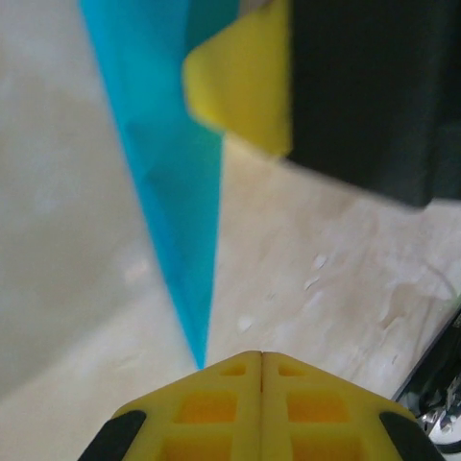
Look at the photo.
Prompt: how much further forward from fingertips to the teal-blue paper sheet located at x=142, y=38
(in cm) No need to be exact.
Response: 4 centimetres.

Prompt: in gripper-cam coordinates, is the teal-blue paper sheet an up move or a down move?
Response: Up.

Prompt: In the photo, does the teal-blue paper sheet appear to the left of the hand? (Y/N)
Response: Y.

